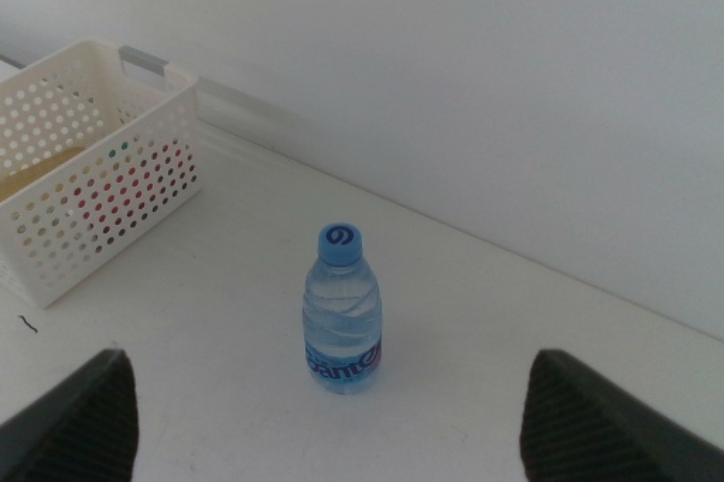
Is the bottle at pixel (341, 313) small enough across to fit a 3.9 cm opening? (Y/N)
N.
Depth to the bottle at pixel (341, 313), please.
467 mm.
